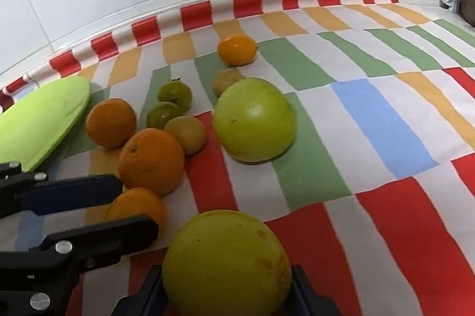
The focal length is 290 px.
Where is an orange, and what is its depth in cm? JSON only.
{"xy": [153, 159], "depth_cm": 15.5}
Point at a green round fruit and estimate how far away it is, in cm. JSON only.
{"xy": [253, 117], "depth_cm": 14.8}
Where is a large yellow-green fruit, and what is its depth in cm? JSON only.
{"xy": [225, 268], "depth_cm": 8.9}
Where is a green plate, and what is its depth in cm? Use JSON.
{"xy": [32, 127], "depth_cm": 27.7}
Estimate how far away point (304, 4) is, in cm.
35.2
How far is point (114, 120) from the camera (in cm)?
19.6
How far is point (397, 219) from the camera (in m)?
0.133
